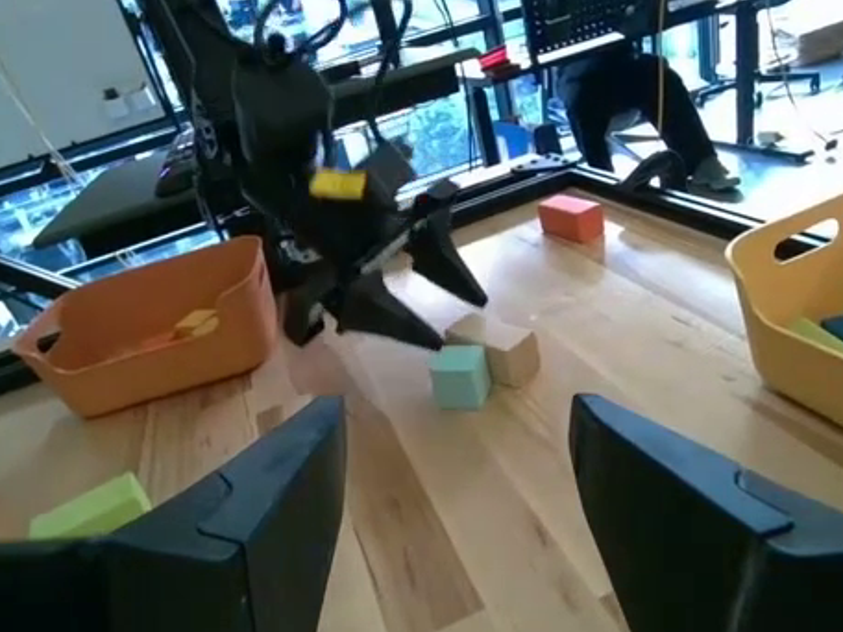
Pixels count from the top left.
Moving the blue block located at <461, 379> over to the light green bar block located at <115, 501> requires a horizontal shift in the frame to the left.
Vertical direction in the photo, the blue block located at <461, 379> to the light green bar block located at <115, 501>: down.
